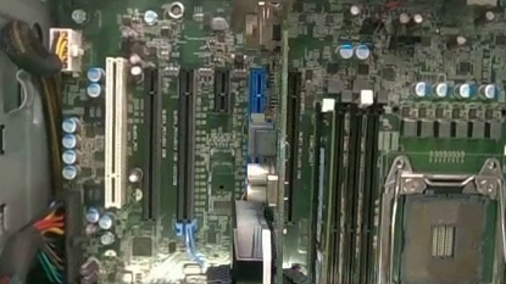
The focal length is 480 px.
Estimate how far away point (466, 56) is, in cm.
28.4
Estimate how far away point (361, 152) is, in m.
0.285
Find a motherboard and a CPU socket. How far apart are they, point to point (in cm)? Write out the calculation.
Motherboard: pixel (411, 138), depth ~ 28.6 cm
CPU socket: pixel (444, 266), depth ~ 29.0 cm
Difference in the image plane ~ 8.1 cm
Depth difference = 29.0 - 28.6 = 0.4 cm
Total distance = sqrt(difference in the image plane**2 + depth difference**2) = sqrt(8.1**2 + 0.4**2) = 8.1 cm
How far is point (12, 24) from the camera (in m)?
0.221
